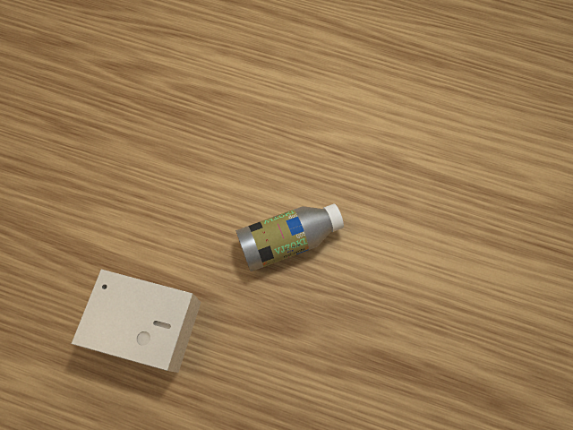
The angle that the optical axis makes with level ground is 70 deg.
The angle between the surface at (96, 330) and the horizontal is 0 deg.
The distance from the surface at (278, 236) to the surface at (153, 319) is 0.15m.
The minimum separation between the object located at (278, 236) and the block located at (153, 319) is 0.06m.
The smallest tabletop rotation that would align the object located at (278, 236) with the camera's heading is 68 deg.
